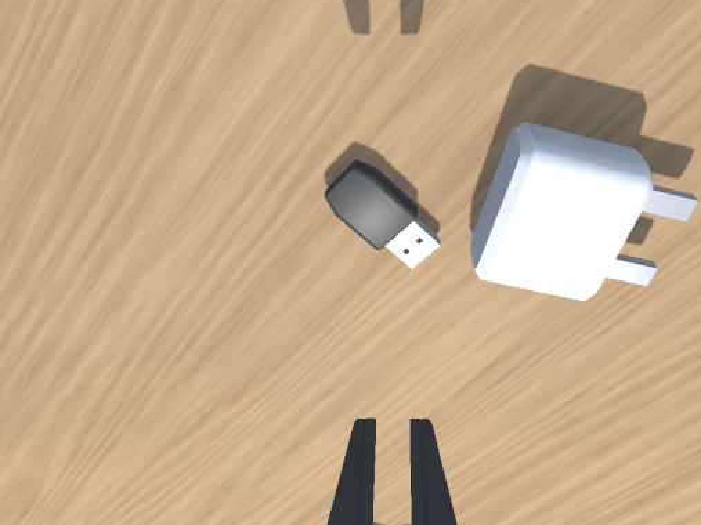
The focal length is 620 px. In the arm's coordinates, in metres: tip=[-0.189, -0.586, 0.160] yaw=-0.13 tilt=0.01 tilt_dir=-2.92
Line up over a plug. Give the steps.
Plug: at (380, 213)
Spot straight below the gripper: (395, 244)
Gap right in the image ~ -0.004 m
Gap up in the image ~ 0.011 m
Image right, in the arm's axes = (cos(yaw), sin(yaw)) = (cos(-0.13), sin(-0.13)) = (0.992, -0.130)
Image up, in the arm's axes = (-sin(yaw), cos(yaw)) = (0.130, 0.992)
Move = gap right * image right + gap up * image up = -0.004 * (0.992, -0.130) + 0.011 * (0.130, 0.992) = (-0.003, 0.011) m
Goal = tip + move = (-0.189, -0.586) + (-0.003, 0.011) = (-0.192, -0.575) m
Length of the move = sqrt((-0.003)**2 + 0.011**2) = 0.011 m
Lined up before the move (within 0.02 m)? 0.011 < 0.02, so yes
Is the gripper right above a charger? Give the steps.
Charger: at (567, 213)
Spot straight below the gripper: (395, 244)
Gap right in the image ~ 0.044 m
Gap up in the image ~ 0.019 m
Image right, in the arm's axes = (cos(yaw), sin(yaw)) = (cos(-0.13), sin(-0.13)) = (0.992, -0.130)
Image up, in the arm's axes = (-sin(yaw), cos(yaw)) = (0.130, 0.992)
Move = gap right * image right + gap up * image up = 0.044 * (0.992, -0.130) + 0.019 * (0.130, 0.992) = (0.046, 0.013) m
Goal = tip + move = (-0.189, -0.586) + (0.046, 0.013) = (-0.143, -0.573) m
Length of the move = sqrt(0.046**2 + 0.013**2) = 0.048 m
Lined up (within 0.02 m)? 0.048 >= 0.02, so no
